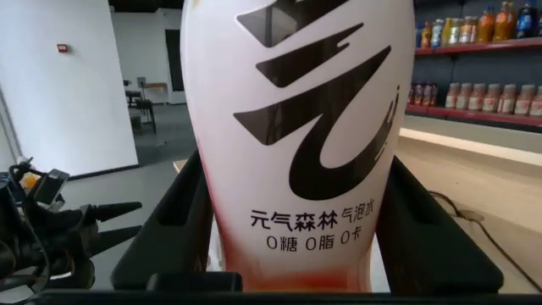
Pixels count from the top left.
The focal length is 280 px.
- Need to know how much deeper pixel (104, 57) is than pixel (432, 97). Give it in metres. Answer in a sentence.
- Relative to the camera, pixel (104, 57) is deeper than pixel (432, 97) by 0.92 meters.
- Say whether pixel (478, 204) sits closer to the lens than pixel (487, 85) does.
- Yes
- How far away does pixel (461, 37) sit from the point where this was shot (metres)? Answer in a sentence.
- From the viewpoint of this photo, pixel (461, 37) is 1.81 meters away.
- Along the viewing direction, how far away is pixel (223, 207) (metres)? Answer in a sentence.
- Pixel (223, 207) has a depth from the camera of 0.08 meters.
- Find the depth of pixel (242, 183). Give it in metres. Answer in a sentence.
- The z-distance from the camera to pixel (242, 183) is 0.08 meters.
